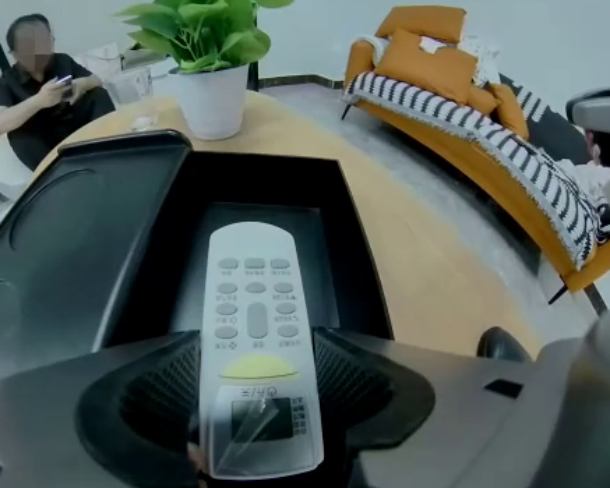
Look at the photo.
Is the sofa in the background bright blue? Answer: No, the sofa is orange-brown.
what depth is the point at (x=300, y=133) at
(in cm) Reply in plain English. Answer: 30.2 cm.
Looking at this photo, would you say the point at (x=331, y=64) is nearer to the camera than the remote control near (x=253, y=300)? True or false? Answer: False.
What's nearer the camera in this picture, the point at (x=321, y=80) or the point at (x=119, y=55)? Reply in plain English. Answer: The point at (x=119, y=55) is in front.
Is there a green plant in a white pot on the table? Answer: Yes, there is.
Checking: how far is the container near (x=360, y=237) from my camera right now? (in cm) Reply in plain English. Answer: About 12.7 cm.
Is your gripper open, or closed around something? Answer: Closed around a remote control.
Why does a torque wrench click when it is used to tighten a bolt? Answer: It clicks to signal that the set tightening torque has been reached.
